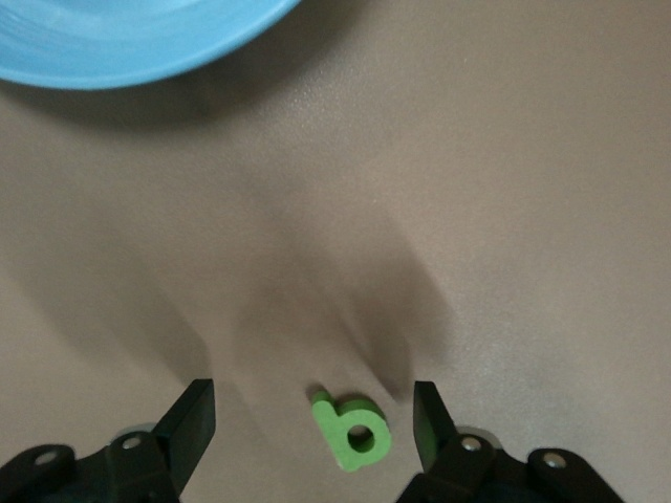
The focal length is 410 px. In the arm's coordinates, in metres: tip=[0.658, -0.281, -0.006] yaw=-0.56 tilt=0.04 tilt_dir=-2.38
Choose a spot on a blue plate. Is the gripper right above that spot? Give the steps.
Blue plate: pixel (64, 44)
Spot straight below the gripper: (313, 409)
Gap right in the picture ≈ -0.076 m
Gap up in the picture ≈ 0.136 m
Picture right, in the arm's axes = (cos(yaw), sin(yaw)) = (cos(-0.56), sin(-0.56)) = (0.847, -0.531)
Picture up, in the arm's axes = (-sin(yaw), cos(yaw)) = (0.531, 0.847)
Move = gap right × picture right + gap up × picture up = -0.076 × (0.847, -0.531) + 0.136 × (0.531, 0.847) = (0.008, 0.156) m
Goal = tip + move = (0.658, -0.281) + (0.008, 0.156) = (0.666, -0.125) m
Distance to move = √(0.008² + 0.156²) = 0.156 m
Lined up (within 0.02 m)? 0.156 ≥ 0.02, so no
